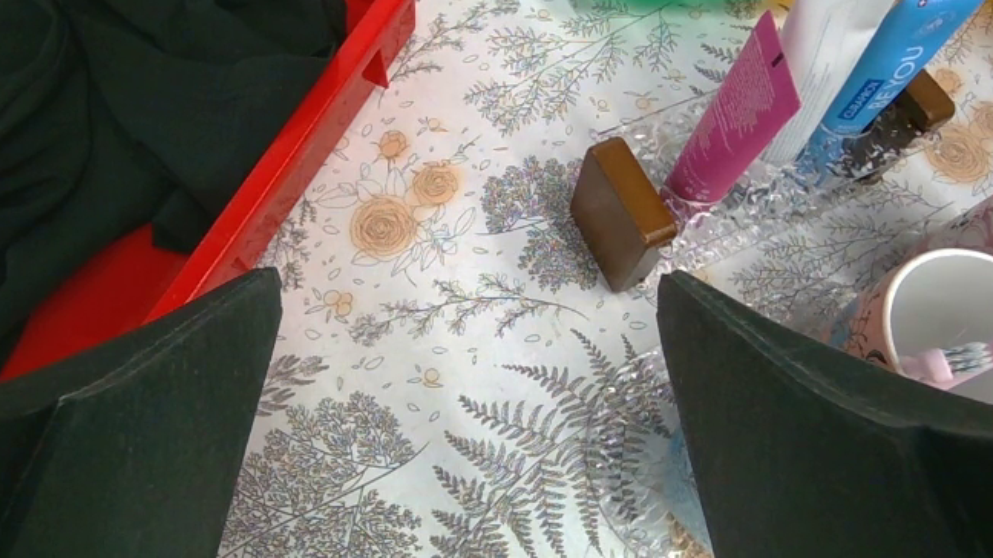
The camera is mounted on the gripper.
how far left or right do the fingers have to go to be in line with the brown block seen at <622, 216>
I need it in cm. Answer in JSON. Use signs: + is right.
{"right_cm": 7.1}

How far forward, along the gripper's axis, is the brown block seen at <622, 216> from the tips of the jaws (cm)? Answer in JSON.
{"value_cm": 11.7}

